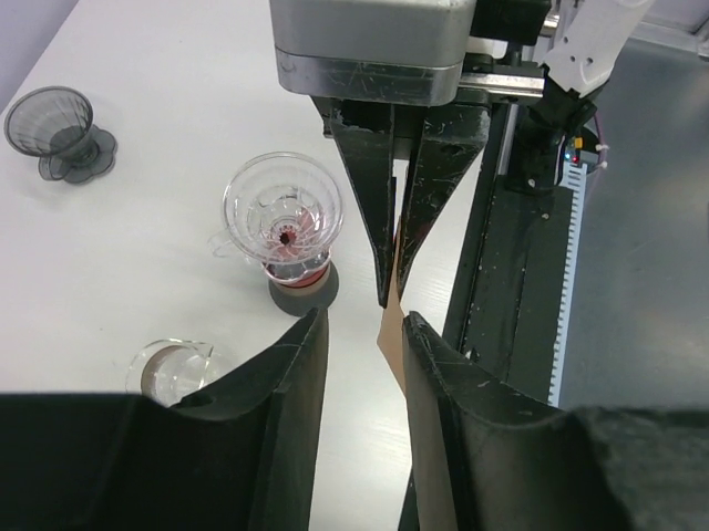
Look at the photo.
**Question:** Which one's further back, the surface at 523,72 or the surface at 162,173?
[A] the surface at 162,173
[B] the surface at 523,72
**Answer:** [A] the surface at 162,173

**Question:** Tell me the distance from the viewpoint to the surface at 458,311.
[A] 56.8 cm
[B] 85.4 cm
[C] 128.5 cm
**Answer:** [A] 56.8 cm

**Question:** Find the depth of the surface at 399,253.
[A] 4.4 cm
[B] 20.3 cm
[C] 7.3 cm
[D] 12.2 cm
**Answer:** [B] 20.3 cm

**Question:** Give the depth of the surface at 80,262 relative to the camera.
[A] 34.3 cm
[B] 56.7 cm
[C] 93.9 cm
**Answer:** [B] 56.7 cm

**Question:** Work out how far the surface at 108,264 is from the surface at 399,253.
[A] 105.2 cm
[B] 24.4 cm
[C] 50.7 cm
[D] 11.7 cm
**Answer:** [C] 50.7 cm

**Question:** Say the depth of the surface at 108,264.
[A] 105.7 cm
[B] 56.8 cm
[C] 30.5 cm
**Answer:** [B] 56.8 cm

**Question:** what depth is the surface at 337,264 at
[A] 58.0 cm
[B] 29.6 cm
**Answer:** [A] 58.0 cm

